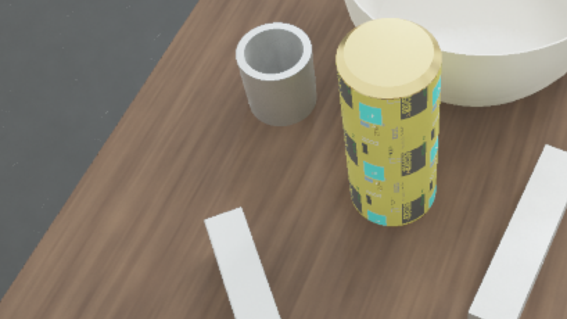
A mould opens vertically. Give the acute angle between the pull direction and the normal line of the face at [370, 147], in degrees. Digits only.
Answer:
90
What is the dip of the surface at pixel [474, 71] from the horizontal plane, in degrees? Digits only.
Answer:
85
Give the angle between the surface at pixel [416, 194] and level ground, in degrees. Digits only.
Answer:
90
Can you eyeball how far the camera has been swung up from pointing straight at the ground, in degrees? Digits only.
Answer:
35
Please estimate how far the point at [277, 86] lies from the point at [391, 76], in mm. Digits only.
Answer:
135
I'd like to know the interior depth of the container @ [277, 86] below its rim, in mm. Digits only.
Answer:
44
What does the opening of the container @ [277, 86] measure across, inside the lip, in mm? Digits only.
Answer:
38
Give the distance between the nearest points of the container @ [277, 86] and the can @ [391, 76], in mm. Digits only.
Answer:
55
